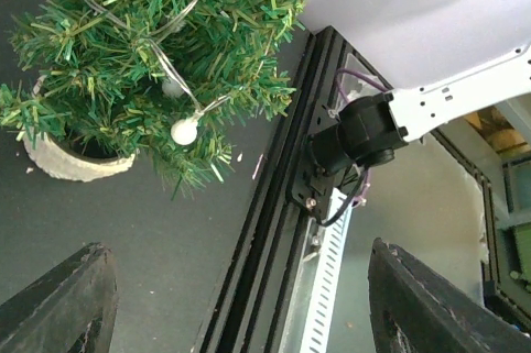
Operator: Is the tree at <154, 61> positioned on the right of my jaws?
Robot: No.
Operator: Does a 0.3 m forward stroke of the gripper leave the fingertips short of the tree at <154, 61>?
Robot: No.
